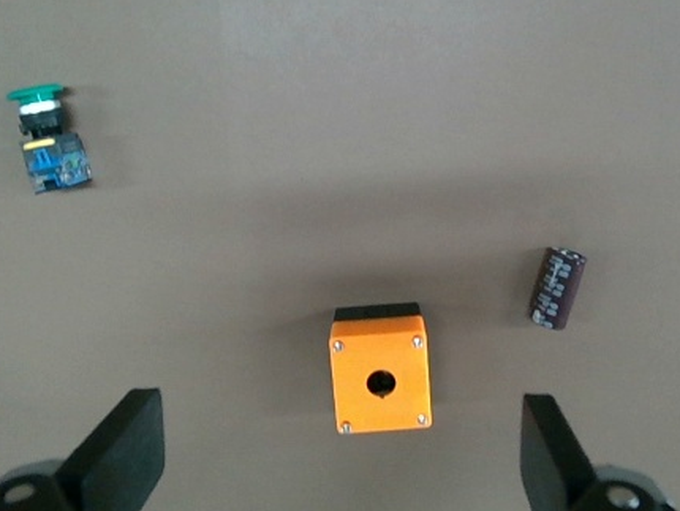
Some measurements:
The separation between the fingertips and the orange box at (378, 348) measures twelve inches.
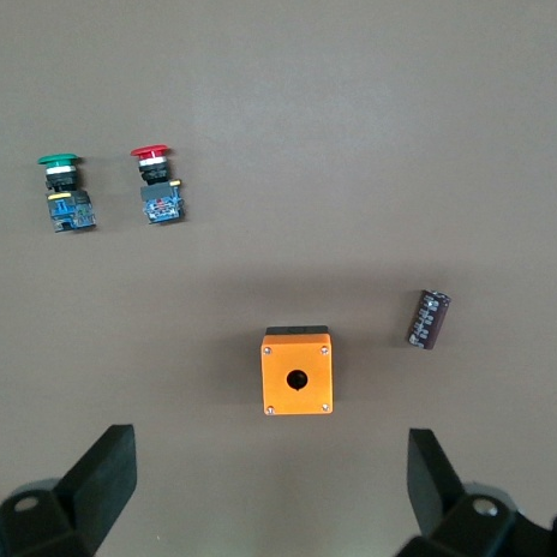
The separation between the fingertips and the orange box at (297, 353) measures thirteen inches.
